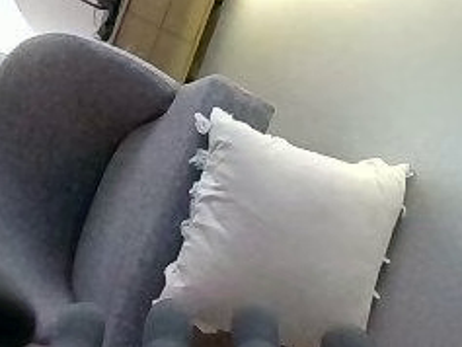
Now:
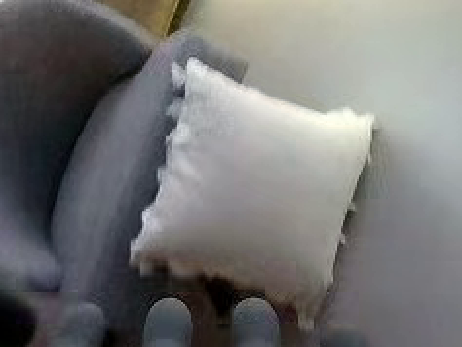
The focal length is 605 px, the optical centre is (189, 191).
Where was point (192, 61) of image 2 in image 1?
[216, 110]
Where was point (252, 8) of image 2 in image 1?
[277, 42]
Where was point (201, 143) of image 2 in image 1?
[227, 195]
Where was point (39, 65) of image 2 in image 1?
[62, 107]
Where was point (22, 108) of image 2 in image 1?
[44, 149]
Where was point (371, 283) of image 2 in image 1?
out of view
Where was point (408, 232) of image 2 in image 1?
[449, 293]
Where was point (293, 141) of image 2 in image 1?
[322, 192]
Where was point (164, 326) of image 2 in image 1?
on the gripper
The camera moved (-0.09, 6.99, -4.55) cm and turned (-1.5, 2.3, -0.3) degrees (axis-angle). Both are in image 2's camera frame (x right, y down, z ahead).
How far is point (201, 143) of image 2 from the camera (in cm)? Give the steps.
Same point in image 1: (227, 195)
Lens distortion: small
Corrected for the turn = (227, 195) rotated by (1.5, -2.3, 0.3) degrees = (203, 179)
Disparity in y = 179 - 143 = 36 px
Pixels from centre = 179 - 191 = -12 px
Depth = (focal length * move down - pixels from centre * move ahead) / disparity = (605 * 6.99 - (-12) * (-4.55)) / 36 = (4228.95 - 54.6) / 36 = 4174.35 / 36 = 116.0 cm
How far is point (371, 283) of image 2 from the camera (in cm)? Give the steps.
Same point in image 1: out of view, so can't triangulate
Estimated depth: about 109.9 cm
